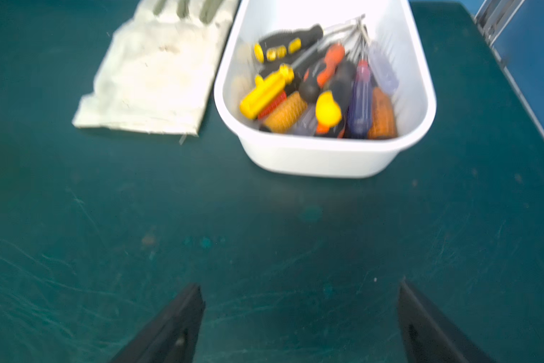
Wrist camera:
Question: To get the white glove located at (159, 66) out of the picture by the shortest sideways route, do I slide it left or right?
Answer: left

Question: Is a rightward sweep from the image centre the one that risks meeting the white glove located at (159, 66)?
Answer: no

